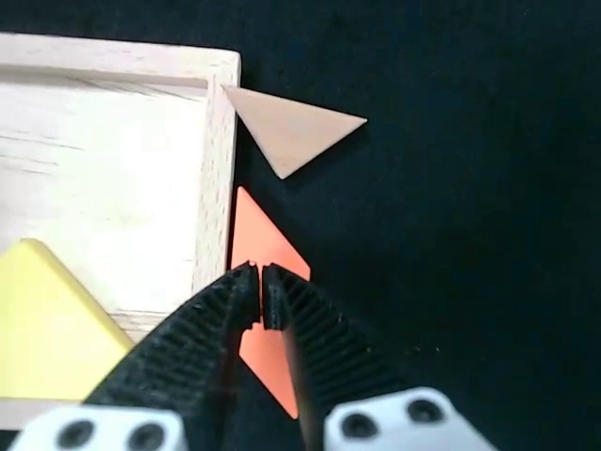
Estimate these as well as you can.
Estimate the distance from the camera to point (469, 148).
15.1 cm

Give me the range from the camera to point (116, 16).
14.5 cm

How far would I have to move to get from point (469, 148) to point (116, 16) in a straight line?
13.0 cm

